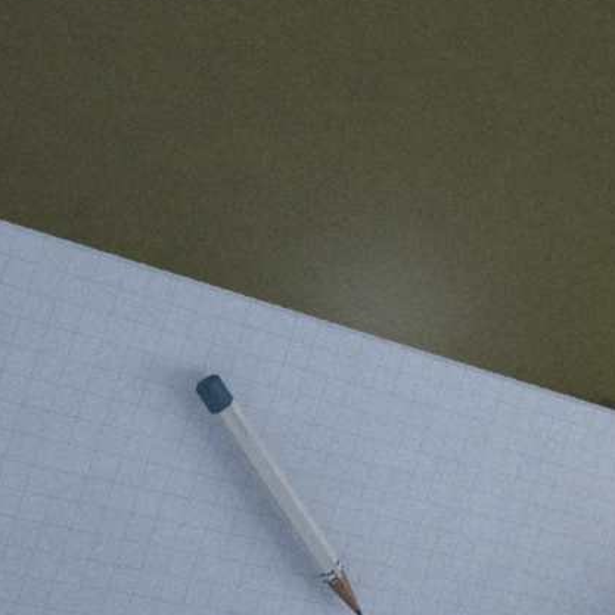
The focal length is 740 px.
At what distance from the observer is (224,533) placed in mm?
282

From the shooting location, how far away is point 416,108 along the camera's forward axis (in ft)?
3.385

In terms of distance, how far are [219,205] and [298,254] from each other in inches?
4.98

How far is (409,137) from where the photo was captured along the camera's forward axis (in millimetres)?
1033

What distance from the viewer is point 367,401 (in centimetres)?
29.5

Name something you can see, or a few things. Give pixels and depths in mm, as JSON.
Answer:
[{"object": "pencil", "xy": [276, 487], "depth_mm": 277}]

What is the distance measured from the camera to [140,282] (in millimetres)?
263

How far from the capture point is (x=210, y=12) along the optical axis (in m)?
0.931

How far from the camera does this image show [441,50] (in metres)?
1.036

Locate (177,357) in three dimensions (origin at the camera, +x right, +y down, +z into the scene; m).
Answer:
(-0.047, 0.018, 0.270)

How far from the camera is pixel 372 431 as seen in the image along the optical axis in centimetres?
29.7

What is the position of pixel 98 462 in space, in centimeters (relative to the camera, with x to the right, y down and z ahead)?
(-7.5, 5.5, 26.5)
